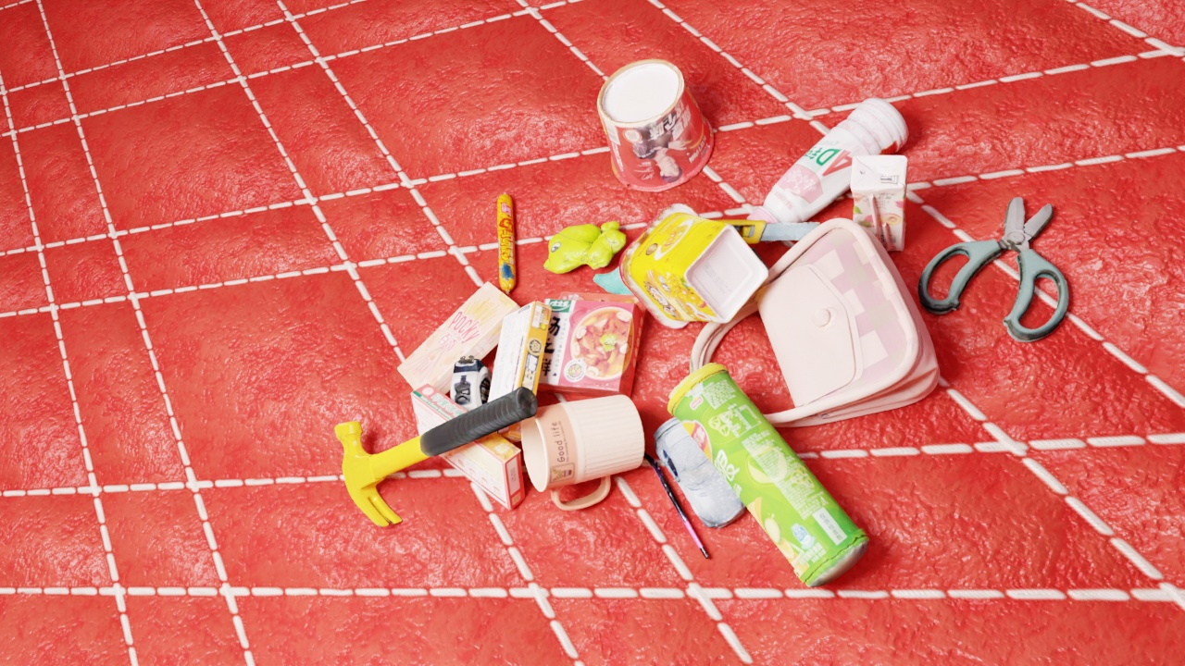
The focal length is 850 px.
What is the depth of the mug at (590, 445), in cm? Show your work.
Opposite edges: (522, 449), (645, 449)
Real span ≈ 12.6 cm
Span in pixels = 645 − 522 = 123 px
Distance = focal length × real span ÷ span in pixels = 850 × 12.6 ÷ 123 = 87.1 cm
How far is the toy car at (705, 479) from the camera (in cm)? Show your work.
Opposite edges: (659, 426), (730, 523)
Real span ≈ 12.1 cm
Span in pixels = √((730 − 659)² + (523 − 426)²) = 120 px
Distance = focal length × real span ÷ span in pixels = 850 × 12.1 ÷ 120 = 85.7 cm
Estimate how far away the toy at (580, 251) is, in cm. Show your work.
Opposite edges: (547, 251), (626, 240)
Real span ≈ 9.7 cm
Span in pixels = √((626 − 547)² + (251 − 240)²) = 80 px
Distance = focal length × real span ÷ span in pixels = 850 × 9.7 ÷ 80 = 103.1 cm
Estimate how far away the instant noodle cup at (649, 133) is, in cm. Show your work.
Opposite edges: (638, 61), (672, 187)
Real span ≈ 16.3 cm
Span in pixels = √((672 − 638)² + (187 − 61)²) = 131 px
Distance = focal length × real span ÷ span in pixels = 850 × 16.3 ÷ 131 = 105.8 cm
